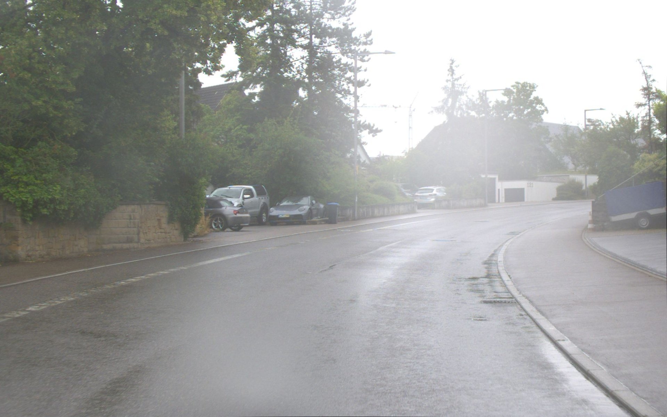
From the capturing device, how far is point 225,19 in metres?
25.3

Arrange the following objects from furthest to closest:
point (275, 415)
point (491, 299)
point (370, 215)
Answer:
point (370, 215), point (491, 299), point (275, 415)

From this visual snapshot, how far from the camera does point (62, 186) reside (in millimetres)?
23811

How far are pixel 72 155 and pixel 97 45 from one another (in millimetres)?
2478

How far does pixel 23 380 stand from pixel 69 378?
36cm

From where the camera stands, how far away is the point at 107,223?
27.0 meters

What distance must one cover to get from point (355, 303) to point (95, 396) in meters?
7.41

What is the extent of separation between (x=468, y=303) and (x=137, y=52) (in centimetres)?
1689

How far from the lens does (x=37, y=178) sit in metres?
23.4

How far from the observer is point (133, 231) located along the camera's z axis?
1108 inches

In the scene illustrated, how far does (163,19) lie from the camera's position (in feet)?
84.9

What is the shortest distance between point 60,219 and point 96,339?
1264cm

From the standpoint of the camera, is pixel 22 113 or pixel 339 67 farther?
pixel 339 67

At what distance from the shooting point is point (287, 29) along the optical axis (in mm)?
61756

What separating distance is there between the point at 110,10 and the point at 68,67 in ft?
8.30

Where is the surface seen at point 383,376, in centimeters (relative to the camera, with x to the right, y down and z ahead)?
(43, 142, 987)

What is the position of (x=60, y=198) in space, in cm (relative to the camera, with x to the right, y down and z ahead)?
(-538, -10, 2363)

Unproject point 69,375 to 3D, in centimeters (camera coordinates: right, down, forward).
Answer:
(-214, 139, 971)

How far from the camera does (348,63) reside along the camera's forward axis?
62.0 metres

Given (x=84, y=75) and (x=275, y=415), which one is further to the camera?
(x=84, y=75)

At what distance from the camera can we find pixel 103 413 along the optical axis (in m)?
8.06

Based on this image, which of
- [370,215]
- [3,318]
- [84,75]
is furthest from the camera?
[370,215]
